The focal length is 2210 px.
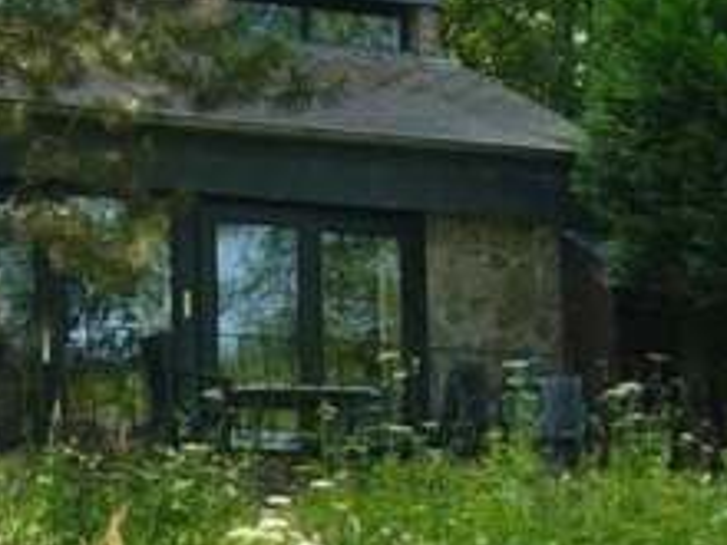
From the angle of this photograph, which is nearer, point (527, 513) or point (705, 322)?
point (527, 513)

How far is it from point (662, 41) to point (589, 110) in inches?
43.5

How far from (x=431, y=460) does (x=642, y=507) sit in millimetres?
1616

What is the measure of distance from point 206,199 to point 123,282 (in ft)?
15.9

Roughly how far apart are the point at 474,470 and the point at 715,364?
5984 mm

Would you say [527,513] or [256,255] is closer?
[527,513]

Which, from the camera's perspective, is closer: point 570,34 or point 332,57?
point 332,57

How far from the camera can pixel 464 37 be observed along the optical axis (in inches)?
1286

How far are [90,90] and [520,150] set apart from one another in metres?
3.99

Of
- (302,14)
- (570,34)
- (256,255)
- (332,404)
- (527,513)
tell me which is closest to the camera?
(527,513)

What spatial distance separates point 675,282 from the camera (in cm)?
1784

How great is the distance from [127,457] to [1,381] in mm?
4369

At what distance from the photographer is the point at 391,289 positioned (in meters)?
19.2

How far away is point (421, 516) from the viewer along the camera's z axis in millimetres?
11585

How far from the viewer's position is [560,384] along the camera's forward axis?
49.2ft

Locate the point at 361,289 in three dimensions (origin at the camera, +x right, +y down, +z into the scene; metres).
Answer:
(-0.02, 0.14, 19.02)

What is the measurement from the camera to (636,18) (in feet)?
59.2

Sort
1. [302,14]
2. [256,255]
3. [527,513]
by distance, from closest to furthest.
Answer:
[527,513]
[256,255]
[302,14]

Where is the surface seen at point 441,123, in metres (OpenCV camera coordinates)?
(0.67, -1.30, 19.65)

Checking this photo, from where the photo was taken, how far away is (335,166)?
1865 centimetres

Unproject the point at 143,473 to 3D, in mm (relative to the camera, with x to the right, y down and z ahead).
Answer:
(-1158, 1066, 11633)

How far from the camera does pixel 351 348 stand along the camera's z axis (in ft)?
61.9

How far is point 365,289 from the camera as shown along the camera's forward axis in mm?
19059
